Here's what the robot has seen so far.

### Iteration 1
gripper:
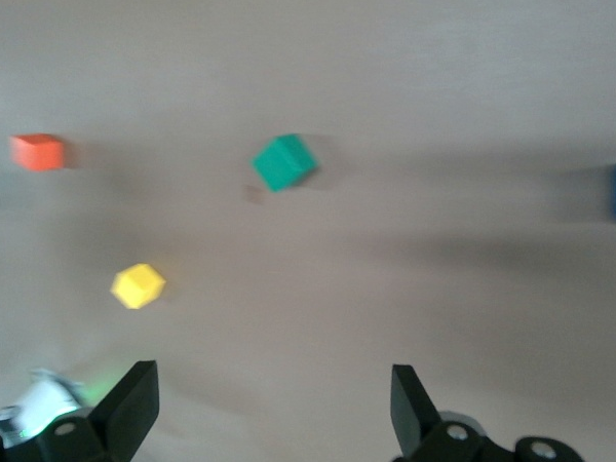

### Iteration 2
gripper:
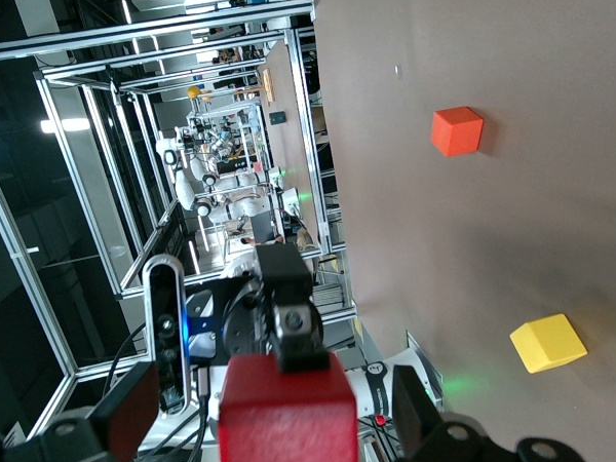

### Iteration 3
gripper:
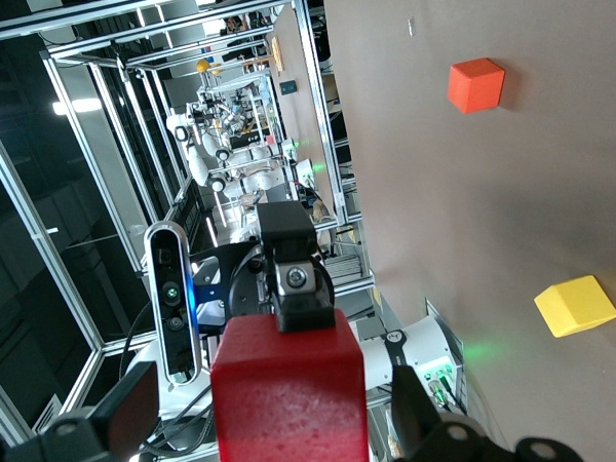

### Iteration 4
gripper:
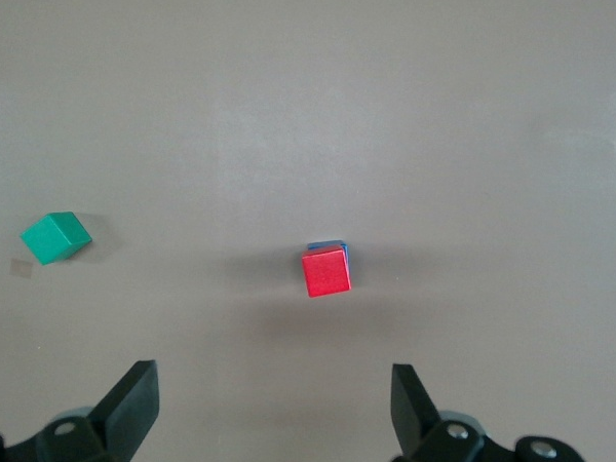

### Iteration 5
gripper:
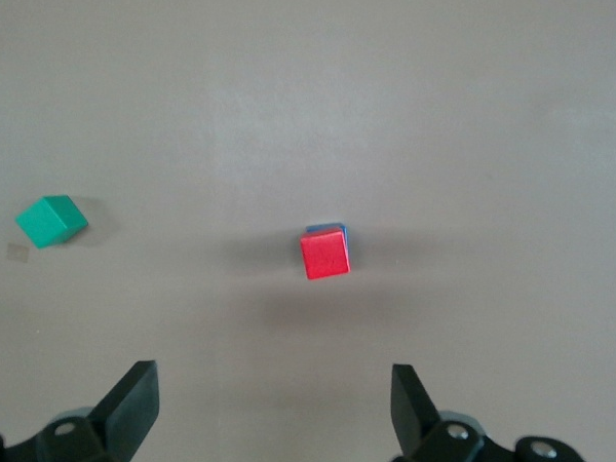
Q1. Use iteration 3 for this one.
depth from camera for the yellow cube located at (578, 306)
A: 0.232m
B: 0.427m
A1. B

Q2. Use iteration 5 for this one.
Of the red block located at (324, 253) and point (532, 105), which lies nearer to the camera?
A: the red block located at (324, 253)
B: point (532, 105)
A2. A

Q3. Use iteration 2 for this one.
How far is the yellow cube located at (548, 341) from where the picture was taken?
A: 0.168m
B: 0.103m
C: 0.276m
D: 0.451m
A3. D

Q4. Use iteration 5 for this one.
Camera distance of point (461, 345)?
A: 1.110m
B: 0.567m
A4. B

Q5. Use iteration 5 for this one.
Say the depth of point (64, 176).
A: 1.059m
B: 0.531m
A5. B

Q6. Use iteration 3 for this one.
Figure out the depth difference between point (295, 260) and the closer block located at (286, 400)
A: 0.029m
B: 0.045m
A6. B

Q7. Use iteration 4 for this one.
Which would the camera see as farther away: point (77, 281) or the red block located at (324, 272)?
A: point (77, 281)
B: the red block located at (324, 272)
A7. A

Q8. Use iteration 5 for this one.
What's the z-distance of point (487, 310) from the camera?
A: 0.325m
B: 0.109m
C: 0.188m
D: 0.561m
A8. D

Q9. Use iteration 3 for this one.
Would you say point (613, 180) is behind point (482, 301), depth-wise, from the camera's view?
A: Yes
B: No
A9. B

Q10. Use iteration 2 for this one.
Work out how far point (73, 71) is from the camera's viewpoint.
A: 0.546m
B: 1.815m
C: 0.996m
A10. B

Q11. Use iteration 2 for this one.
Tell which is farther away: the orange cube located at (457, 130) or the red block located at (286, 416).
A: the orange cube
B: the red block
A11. A

